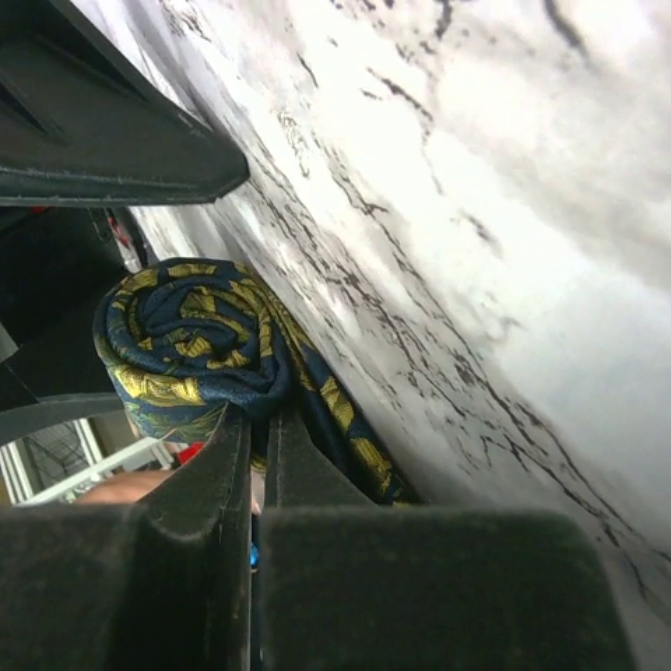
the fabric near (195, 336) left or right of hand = Left.
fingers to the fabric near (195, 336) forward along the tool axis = 0.8 cm.
